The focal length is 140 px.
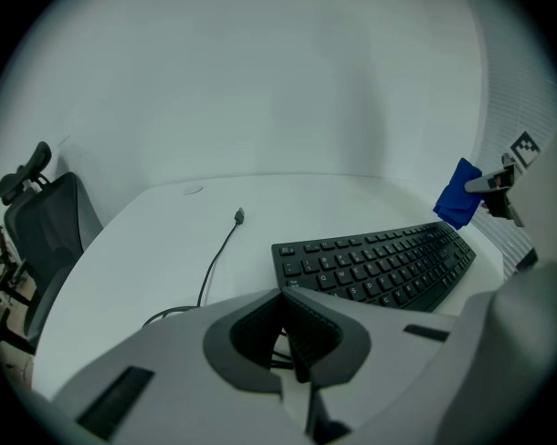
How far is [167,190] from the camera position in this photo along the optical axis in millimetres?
344

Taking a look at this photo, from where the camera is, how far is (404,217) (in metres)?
0.252

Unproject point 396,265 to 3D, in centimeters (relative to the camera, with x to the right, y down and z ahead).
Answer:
(14.2, 5.3, 13.0)

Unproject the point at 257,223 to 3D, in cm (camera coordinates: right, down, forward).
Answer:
(-3.4, 0.2, 22.4)

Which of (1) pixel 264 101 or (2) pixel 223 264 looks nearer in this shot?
(2) pixel 223 264

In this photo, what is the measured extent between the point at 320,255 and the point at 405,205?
36.0 cm

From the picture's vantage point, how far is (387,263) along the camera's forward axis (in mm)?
134

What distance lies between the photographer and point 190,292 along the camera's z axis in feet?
0.415

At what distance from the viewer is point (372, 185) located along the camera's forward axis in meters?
0.403

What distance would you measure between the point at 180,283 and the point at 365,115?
2.168 feet

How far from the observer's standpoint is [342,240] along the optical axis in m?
0.161

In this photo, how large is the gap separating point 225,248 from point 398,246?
0.798ft

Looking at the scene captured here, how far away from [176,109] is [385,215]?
1.955ft

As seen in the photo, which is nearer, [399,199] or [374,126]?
[399,199]

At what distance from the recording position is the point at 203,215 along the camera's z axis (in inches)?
9.47

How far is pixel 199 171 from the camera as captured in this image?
0.380 meters

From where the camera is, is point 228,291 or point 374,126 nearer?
point 228,291
